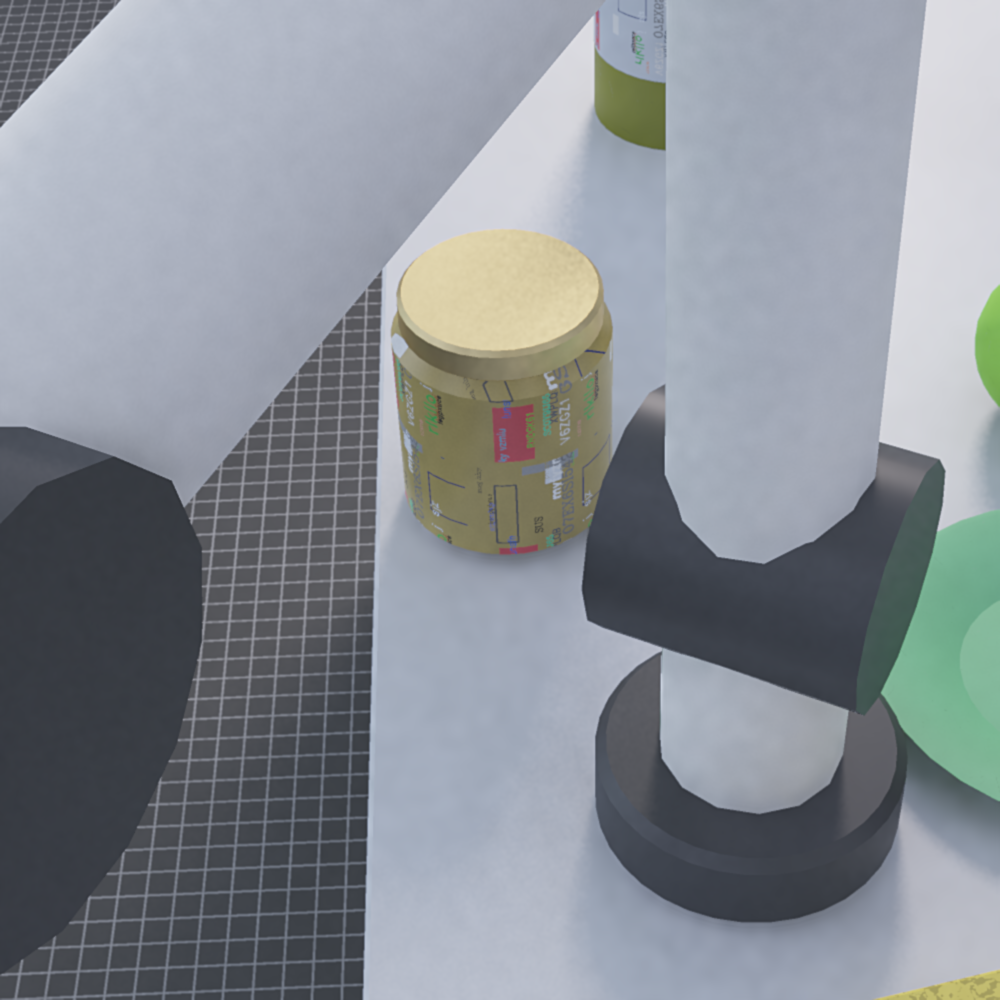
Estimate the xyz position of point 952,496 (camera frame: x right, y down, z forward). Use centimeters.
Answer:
(18.8, -0.1, 84.2)

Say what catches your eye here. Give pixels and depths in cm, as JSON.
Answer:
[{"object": "jar", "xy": [503, 389], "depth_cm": 76.2}]

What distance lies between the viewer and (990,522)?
0.810 m

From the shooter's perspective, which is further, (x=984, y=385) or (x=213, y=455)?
(x=984, y=385)

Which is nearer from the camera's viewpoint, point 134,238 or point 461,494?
point 134,238

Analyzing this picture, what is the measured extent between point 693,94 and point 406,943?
0.328 metres

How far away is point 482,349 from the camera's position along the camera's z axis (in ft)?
2.469

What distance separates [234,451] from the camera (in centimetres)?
196.7

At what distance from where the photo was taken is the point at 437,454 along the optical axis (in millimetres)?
793

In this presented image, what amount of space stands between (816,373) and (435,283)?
0.265 m

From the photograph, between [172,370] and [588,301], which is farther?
[588,301]

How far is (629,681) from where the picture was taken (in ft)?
2.390

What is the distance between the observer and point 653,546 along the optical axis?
61.2 centimetres

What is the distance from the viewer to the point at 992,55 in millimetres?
1086

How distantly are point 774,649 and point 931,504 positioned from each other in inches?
2.82

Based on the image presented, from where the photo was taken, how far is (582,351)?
2.523ft

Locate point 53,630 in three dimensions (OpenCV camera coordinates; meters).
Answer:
(-0.065, 0.019, 0.295)

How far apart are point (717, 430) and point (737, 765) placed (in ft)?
0.484
